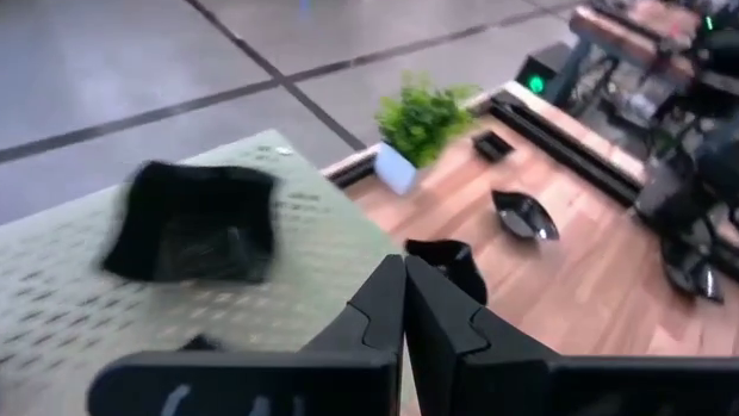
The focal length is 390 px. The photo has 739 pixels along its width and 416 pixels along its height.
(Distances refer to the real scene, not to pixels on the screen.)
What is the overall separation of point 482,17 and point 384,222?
3.882 meters

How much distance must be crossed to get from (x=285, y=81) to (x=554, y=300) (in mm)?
2085

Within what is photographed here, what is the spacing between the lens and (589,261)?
1.797 feet

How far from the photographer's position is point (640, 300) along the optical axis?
0.519 m

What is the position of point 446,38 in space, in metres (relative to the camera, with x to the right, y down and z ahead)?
(0.644, -1.417, 3.217)

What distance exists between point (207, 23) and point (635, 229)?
8.817ft

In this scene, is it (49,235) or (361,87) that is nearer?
(49,235)

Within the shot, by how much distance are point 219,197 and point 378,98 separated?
87.25 inches

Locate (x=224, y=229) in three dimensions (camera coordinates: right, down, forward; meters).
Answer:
(-0.089, 0.013, 0.239)

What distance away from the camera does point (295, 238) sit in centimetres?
26.8

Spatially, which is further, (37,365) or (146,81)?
(146,81)

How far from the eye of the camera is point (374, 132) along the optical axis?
82.96 inches

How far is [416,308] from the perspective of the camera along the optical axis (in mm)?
85

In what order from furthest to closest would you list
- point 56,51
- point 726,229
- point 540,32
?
point 540,32 → point 56,51 → point 726,229

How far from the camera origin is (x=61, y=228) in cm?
23.4

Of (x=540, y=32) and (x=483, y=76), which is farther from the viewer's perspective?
(x=540, y=32)

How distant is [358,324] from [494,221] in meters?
0.525

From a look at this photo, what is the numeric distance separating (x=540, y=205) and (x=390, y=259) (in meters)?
0.524

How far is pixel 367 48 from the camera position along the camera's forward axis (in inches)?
109.02

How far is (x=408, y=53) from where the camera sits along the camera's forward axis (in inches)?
113.50

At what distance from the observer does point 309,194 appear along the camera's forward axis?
0.981 feet

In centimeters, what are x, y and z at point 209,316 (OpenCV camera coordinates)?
(-9.1, 6.2, 22.0)

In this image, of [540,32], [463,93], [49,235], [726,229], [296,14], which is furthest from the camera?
[540,32]
